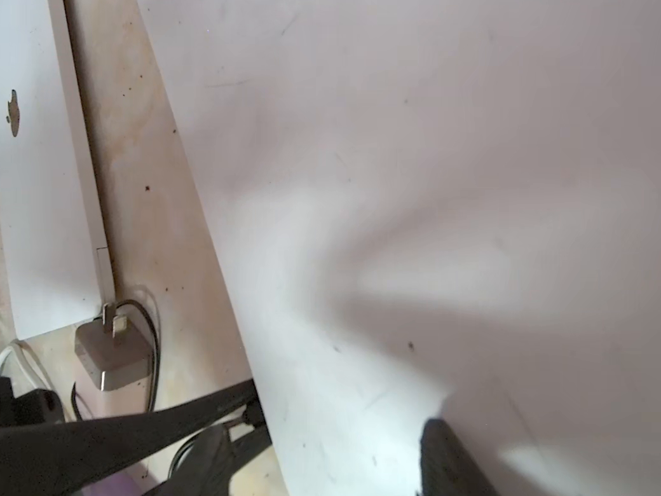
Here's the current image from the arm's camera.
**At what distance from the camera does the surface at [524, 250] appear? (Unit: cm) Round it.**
8 cm.

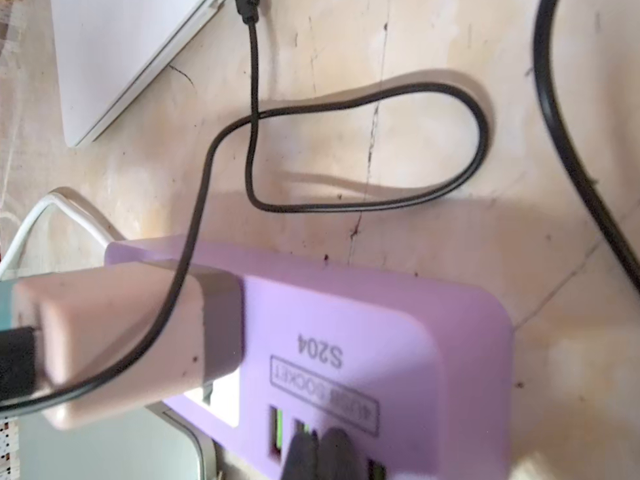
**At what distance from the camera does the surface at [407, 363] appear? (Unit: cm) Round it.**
8 cm.

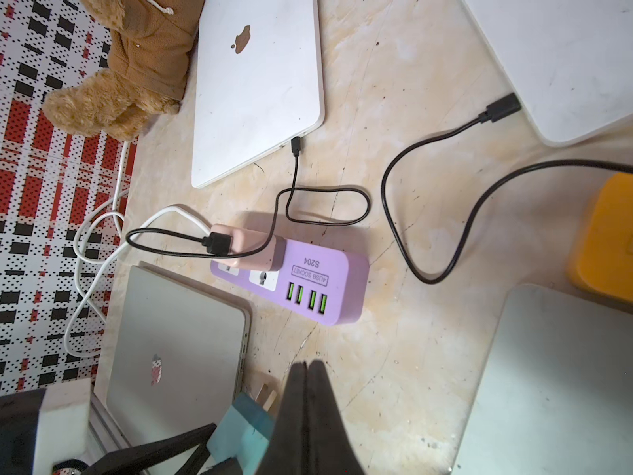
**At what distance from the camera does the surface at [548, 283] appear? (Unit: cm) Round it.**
14 cm.

